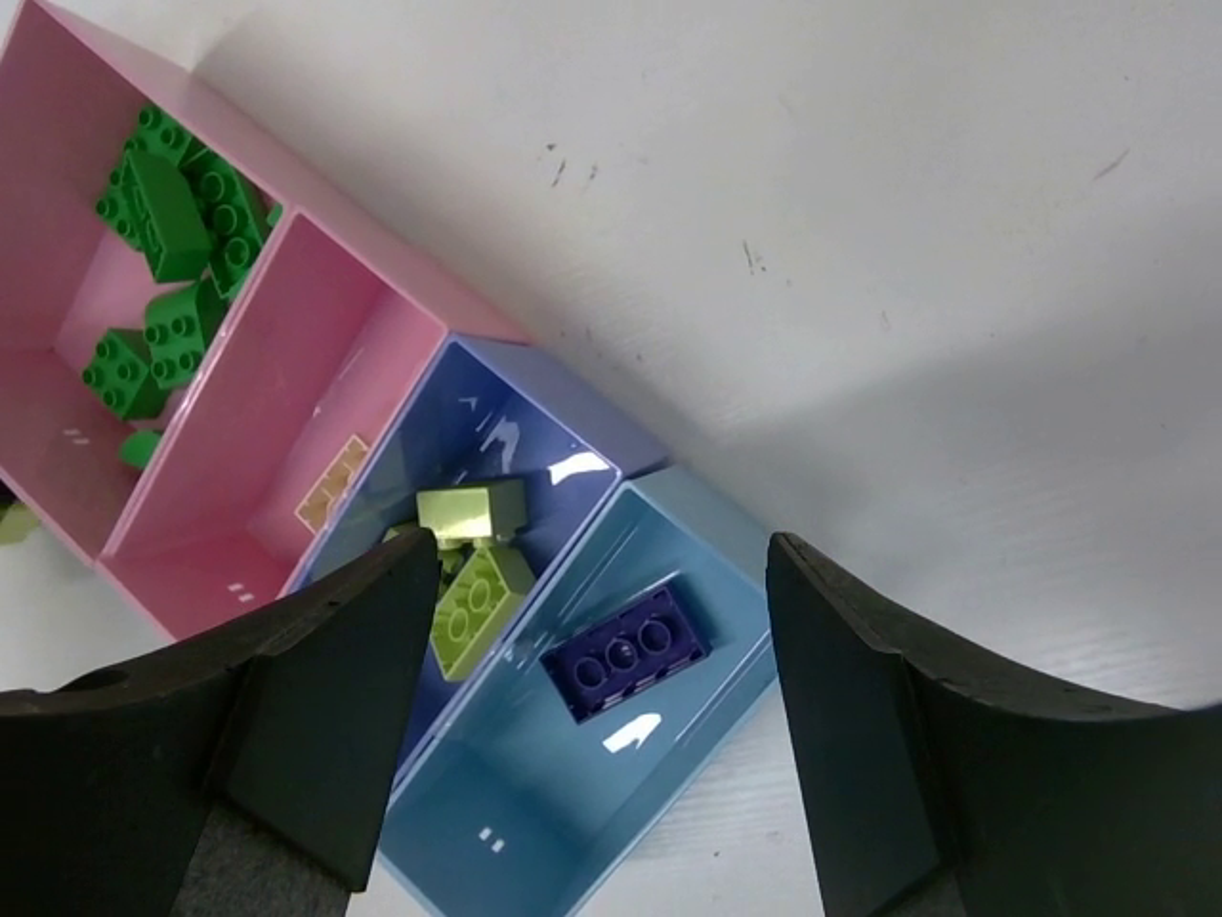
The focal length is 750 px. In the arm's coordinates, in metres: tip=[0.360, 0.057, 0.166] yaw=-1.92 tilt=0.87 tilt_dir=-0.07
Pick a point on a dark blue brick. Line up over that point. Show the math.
Dark blue brick: pixel (625, 654)
Going straight down, the gripper lands at: (736, 484)
Offset right in the image ~ -0.042 m
Offset up in the image ~ -0.068 m
Image right, in the arm's axes = (cos(yaw), sin(yaw)) = (cos(-1.92), sin(-1.92)) = (-0.342, -0.940)
Image up, in the arm's axes = (-sin(yaw), cos(yaw)) = (0.940, -0.342)
Move = offset right * image right + offset up * image up = -0.042 * (-0.342, -0.940) + (-0.068) * (0.940, -0.342) = (-0.050, 0.063) m
Target = tip + move = (0.360, 0.057) + (-0.050, 0.063) = (0.310, 0.120) m
Length of the move = sqrt((-0.050)**2 + 0.063**2) = 0.080 m
Lined up already (within 0.02 m)? 0.080 >= 0.02, so no
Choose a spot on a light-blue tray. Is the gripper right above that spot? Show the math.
Light-blue tray: pixel (554, 793)
Going straight down, the gripper lands at: (736, 484)
Offset right in the image ~ -0.077 m
Offset up in the image ~ -0.136 m
Image right, in the arm's axes = (cos(yaw), sin(yaw)) = (cos(-1.92), sin(-1.92)) = (-0.342, -0.940)
Image up, in the arm's axes = (-sin(yaw), cos(yaw)) = (0.940, -0.342)
Move = offset right * image right + offset up * image up = -0.077 * (-0.342, -0.940) + (-0.136) * (0.940, -0.342) = (-0.102, 0.119) m
Target = tip + move = (0.360, 0.057) + (-0.102, 0.119) = (0.258, 0.176) m
Length of the move = sqrt((-0.102)**2 + 0.119**2) = 0.157 m
Lined up (within 0.02 m)? 0.157 >= 0.02, so no
